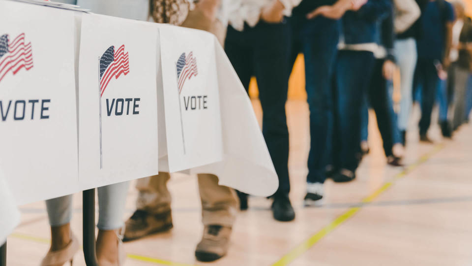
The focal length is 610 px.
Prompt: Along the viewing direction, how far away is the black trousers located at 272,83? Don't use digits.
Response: Three hundred eighteen centimetres

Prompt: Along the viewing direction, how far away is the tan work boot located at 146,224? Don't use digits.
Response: Two hundred ninety-eight centimetres

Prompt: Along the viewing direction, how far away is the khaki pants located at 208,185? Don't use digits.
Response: Two hundred eighty-three centimetres

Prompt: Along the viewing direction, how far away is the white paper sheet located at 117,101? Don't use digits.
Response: One hundred ninety-six centimetres

